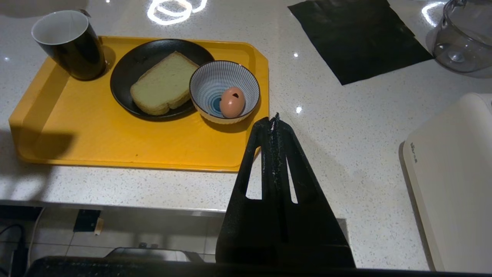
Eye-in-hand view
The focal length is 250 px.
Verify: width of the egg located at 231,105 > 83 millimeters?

No.

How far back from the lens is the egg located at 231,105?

~40.2 centimeters.

